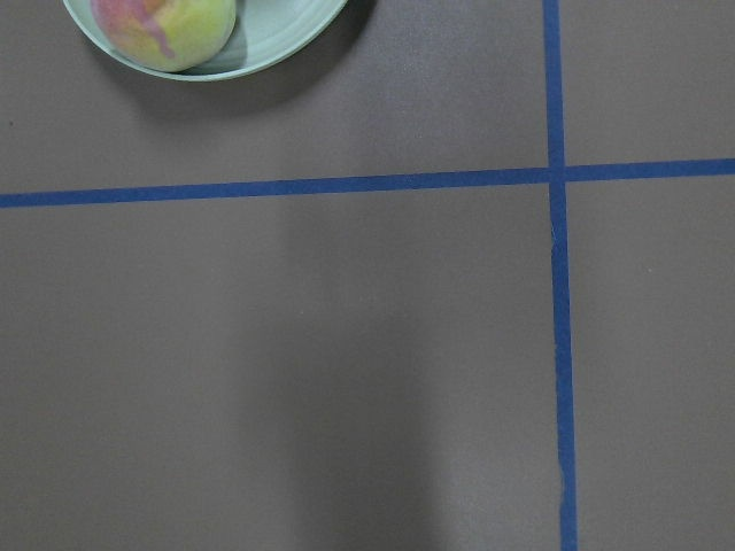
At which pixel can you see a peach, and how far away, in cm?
(165,29), 30.8 cm
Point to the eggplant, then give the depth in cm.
Not in this picture
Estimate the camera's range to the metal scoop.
Not in the image
